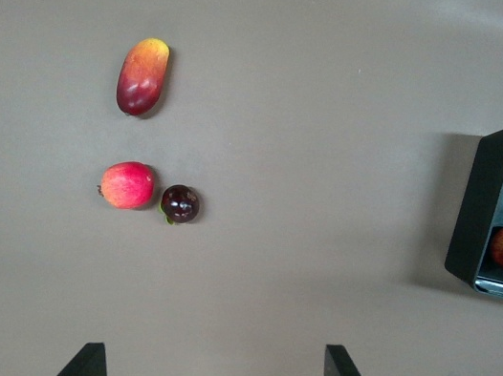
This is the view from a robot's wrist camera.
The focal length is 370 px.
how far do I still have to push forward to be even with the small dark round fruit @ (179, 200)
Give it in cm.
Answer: Around 41.1 centimeters.
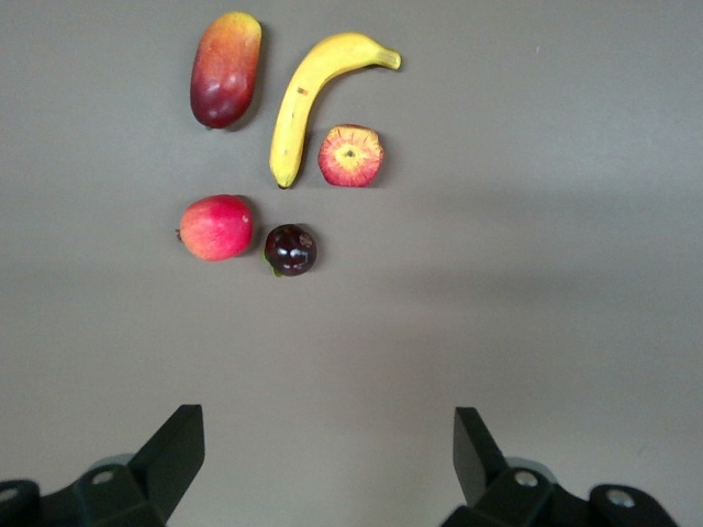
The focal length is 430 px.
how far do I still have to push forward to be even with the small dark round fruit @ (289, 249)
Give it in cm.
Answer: Around 31.7 centimeters.
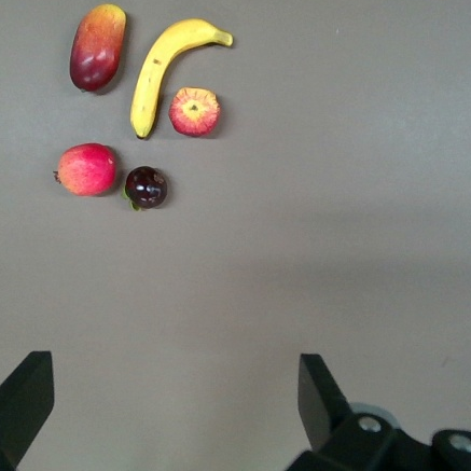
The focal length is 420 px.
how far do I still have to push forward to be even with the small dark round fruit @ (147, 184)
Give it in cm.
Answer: Around 42.5 centimeters.
